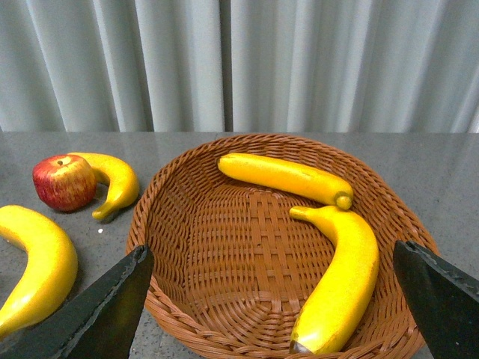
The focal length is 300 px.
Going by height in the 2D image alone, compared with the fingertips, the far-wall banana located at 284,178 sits higher.
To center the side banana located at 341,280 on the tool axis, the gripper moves 0.072 m to the right and 0.115 m down.
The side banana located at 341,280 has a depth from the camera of 0.235 m.
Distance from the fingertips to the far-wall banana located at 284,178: 0.287 m.
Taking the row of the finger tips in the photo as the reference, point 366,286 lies below it.
